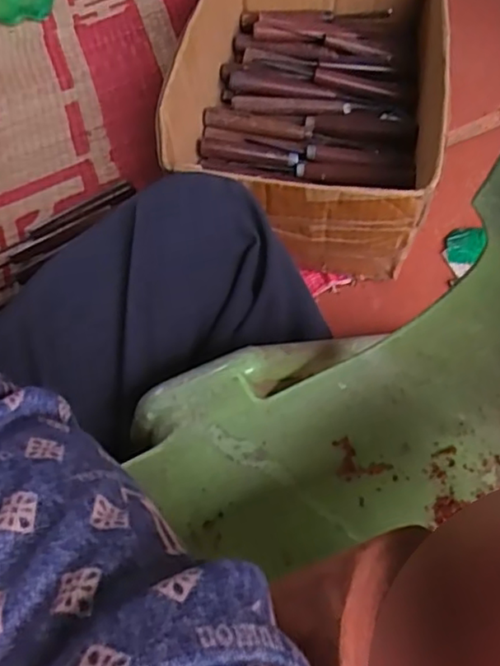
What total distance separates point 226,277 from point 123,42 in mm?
498

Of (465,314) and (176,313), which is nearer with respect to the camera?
(465,314)

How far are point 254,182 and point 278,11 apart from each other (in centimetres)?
31.2

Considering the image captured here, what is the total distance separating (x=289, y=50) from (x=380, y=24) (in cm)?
11.1

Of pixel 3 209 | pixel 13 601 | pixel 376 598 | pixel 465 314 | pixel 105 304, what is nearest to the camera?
pixel 13 601

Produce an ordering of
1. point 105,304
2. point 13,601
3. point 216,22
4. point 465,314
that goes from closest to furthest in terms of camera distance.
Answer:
point 13,601, point 465,314, point 105,304, point 216,22

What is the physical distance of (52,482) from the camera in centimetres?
17.7

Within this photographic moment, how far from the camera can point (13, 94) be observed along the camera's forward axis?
746 millimetres

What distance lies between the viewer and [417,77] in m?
0.626

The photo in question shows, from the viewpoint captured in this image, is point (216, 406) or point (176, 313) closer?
point (216, 406)

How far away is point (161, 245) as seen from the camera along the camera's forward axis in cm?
38.5

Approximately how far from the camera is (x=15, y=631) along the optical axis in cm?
15.0

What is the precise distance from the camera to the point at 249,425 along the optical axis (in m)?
0.320

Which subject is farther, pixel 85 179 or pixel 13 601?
pixel 85 179

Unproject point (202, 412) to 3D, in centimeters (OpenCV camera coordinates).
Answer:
(-2.4, 4.0, 32.0)

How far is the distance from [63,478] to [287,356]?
193mm

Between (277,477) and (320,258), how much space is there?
0.321 meters

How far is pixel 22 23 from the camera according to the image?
0.766 meters

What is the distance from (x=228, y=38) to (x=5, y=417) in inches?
23.00

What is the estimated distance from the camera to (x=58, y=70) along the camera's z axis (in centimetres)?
74.6

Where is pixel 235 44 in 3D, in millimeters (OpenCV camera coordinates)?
(-16, -328, 675)

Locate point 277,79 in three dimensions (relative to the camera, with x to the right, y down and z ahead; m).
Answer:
(0.029, -0.274, 0.643)

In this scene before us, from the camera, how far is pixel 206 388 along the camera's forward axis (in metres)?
0.325
